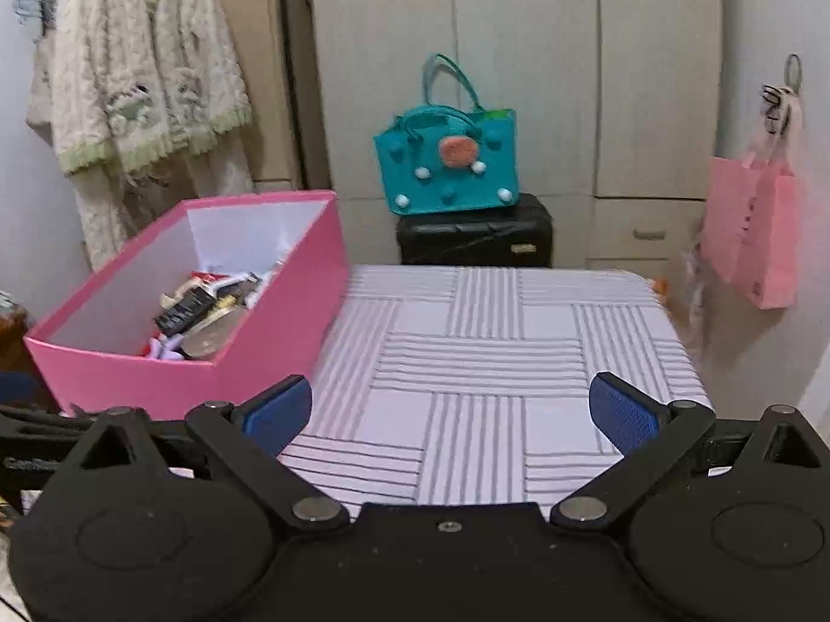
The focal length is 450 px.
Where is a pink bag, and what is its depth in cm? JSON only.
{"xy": [757, 222], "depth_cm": 74.4}
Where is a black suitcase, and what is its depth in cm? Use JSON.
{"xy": [473, 237], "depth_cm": 99.5}
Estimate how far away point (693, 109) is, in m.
1.009
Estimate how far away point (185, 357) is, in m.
0.349
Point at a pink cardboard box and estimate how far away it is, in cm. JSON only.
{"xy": [261, 343], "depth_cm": 28.4}
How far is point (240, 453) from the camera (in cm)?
6.8
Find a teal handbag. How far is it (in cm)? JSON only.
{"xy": [449, 168], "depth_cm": 97.2}
